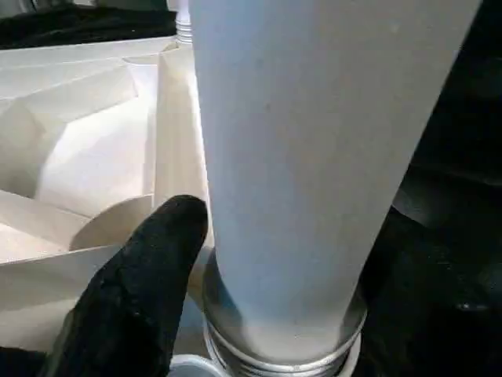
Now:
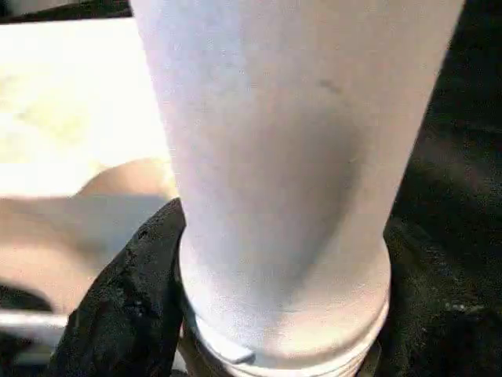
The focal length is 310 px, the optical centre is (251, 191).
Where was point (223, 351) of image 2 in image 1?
out of view
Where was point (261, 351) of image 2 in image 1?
out of view
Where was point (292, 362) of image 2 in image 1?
out of view
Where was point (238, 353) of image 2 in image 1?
out of view
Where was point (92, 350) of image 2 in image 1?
on the gripper
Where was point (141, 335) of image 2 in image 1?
on the gripper
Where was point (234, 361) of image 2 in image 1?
out of view
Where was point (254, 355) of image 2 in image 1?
out of view
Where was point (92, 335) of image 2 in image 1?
on the gripper
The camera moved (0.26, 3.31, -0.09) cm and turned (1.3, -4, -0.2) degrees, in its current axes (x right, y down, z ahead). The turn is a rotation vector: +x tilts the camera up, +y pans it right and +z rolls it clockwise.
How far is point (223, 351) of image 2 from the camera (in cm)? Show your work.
In image 1: out of view, so can't triangulate
Estimated depth ≈ 7.2 cm
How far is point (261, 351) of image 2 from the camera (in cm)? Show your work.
In image 1: out of view, so can't triangulate
Estimated depth ≈ 7.0 cm
